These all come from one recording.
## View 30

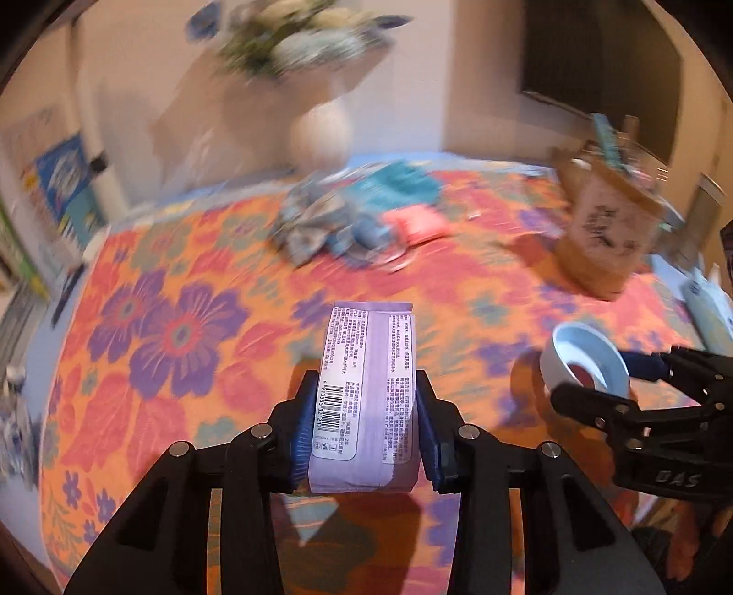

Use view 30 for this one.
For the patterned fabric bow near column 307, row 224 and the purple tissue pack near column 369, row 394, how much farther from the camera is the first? From the viewpoint, the patterned fabric bow near column 307, row 224 is farther than the purple tissue pack near column 369, row 394 by approximately 0.127 m.
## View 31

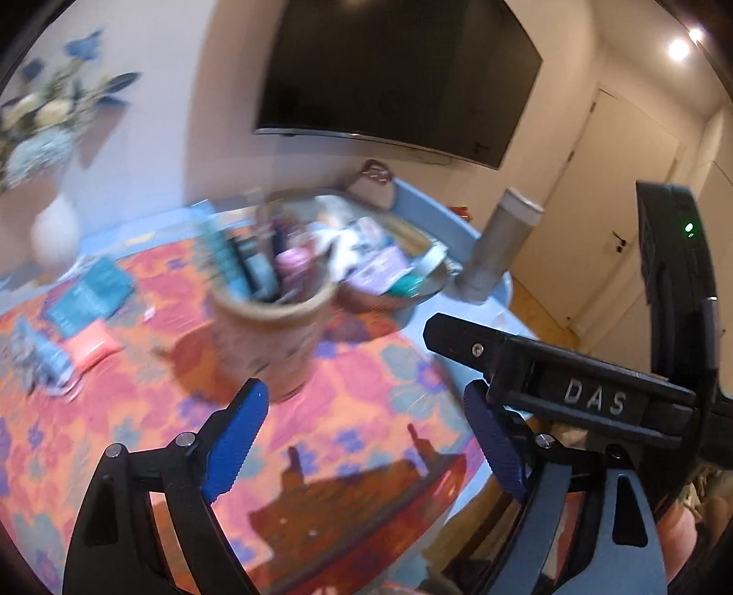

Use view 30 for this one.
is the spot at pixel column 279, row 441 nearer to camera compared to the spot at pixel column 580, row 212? Yes
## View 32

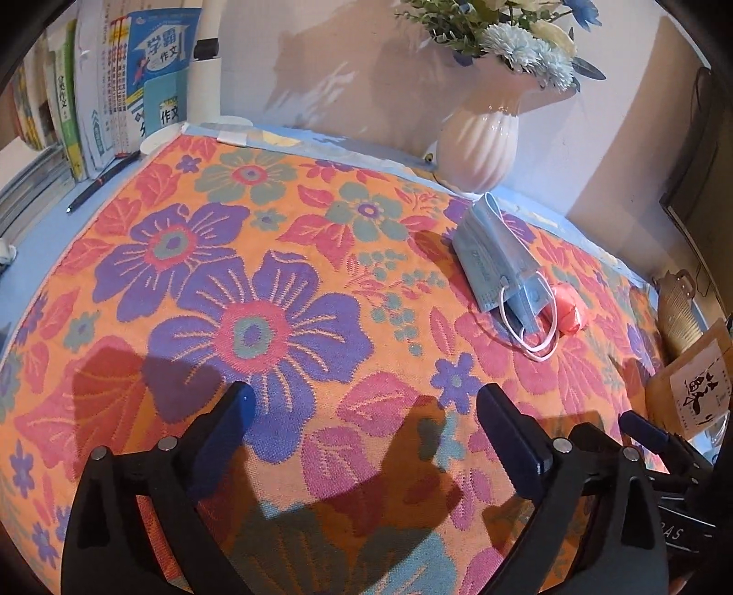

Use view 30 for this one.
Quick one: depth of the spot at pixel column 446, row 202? Along the camera's viewing axis, the spot at pixel column 446, row 202 is 0.315 m out.
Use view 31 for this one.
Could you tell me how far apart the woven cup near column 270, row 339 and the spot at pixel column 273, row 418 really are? Between the woven cup near column 270, row 339 and the spot at pixel column 273, row 418, the distance is 0.099 m.
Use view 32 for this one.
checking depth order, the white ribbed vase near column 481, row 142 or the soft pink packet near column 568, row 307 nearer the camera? Looking at the white ribbed vase near column 481, row 142 and the soft pink packet near column 568, row 307, what sits nearer the lens is the soft pink packet.
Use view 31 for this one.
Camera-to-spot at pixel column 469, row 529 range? The spot at pixel column 469, row 529 lies at roughly 0.772 m from the camera.
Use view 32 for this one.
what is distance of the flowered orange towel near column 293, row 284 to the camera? The estimated depth of the flowered orange towel near column 293, row 284 from the camera is 0.156 m.
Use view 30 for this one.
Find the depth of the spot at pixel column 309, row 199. The image puts the spot at pixel column 309, row 199 at a depth of 0.236 m.
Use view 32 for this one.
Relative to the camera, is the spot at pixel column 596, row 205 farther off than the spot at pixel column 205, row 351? Yes
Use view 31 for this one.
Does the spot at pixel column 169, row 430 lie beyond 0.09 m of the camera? Yes
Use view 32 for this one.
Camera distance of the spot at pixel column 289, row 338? By my estimate, the spot at pixel column 289, row 338 is 0.134 m from the camera.
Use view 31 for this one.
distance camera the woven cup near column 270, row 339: The image puts the woven cup near column 270, row 339 at a depth of 0.176 m.
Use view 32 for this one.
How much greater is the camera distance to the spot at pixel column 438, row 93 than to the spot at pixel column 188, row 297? The distance from the camera to the spot at pixel column 438, row 93 exceeds that to the spot at pixel column 188, row 297 by 0.161 m.
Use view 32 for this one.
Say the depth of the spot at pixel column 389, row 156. The camera's distance to the spot at pixel column 389, row 156 comes out to 0.329 m.
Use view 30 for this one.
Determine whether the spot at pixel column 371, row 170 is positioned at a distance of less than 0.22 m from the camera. No
